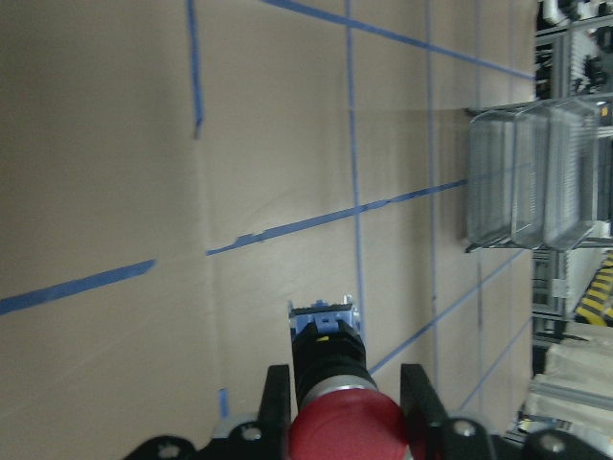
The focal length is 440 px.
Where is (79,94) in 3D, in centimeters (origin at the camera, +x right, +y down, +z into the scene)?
(-16.3, -9.8, 31.6)

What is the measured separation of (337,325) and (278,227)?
0.31 metres

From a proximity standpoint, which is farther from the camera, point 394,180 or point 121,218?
point 394,180

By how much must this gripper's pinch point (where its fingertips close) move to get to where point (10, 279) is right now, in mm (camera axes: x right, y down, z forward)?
(-207, -27, 127)

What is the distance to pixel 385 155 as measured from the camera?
65.1 cm

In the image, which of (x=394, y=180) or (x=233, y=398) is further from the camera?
(x=394, y=180)

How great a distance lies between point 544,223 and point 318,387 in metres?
0.81

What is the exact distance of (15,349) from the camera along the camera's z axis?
292 mm

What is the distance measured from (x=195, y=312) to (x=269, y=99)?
22.9cm

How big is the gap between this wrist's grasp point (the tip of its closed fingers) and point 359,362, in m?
0.01

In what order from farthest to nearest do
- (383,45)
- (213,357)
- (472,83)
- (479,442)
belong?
(472,83) > (383,45) > (213,357) > (479,442)

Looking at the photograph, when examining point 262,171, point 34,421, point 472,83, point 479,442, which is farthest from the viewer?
point 472,83

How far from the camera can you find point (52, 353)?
1.016ft

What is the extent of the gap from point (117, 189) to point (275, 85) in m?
0.21

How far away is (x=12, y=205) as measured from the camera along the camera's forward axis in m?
0.29

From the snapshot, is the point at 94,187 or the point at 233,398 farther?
the point at 233,398

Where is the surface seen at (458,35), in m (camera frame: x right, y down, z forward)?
(0.280, -0.368, 0.835)

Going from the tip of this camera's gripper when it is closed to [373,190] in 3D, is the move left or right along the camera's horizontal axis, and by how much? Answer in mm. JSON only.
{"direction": "right", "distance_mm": 78}

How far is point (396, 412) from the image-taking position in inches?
5.08

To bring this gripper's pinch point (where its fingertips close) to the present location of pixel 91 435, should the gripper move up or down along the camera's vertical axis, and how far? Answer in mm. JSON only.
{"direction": "down", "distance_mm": 96}

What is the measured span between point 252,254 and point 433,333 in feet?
1.60

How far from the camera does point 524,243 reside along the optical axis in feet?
2.73

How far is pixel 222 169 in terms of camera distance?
1.374 ft

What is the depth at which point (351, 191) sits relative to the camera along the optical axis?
589 millimetres

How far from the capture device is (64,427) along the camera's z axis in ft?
1.04

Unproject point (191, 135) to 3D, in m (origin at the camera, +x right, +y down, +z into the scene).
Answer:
(-0.104, -0.084, 0.390)

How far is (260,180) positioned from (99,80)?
178 mm
